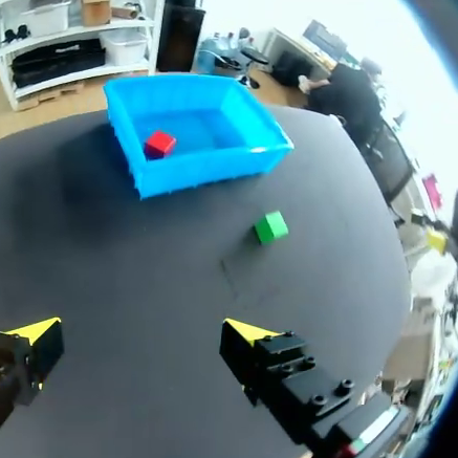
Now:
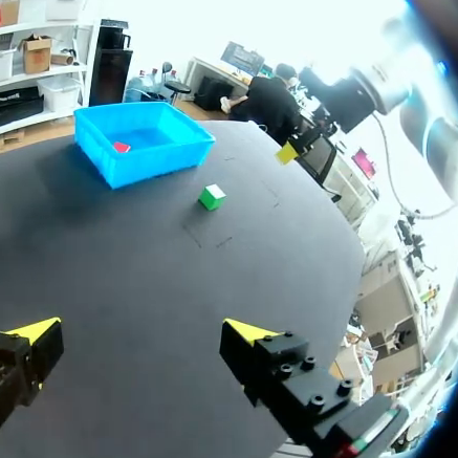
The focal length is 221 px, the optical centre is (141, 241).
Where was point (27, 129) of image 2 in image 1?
[87, 81]
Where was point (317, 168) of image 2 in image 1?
[389, 185]
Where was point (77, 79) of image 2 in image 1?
[143, 33]
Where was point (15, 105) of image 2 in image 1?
[73, 57]
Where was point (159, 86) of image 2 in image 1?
[235, 51]
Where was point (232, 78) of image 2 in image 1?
[313, 57]
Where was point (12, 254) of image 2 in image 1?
[12, 270]
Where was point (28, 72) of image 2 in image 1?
[87, 25]
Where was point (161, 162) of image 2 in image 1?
[213, 170]
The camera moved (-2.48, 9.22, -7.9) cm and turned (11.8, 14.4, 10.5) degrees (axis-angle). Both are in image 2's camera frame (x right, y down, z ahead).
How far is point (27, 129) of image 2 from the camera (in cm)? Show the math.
In image 1: (87, 81)
Lens distortion: too large to triangulate
Depth by eye ≈ 152.3 cm
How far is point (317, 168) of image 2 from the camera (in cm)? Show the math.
In image 1: (389, 185)
Lens distortion: too large to triangulate
Depth by eye ≈ 145.7 cm
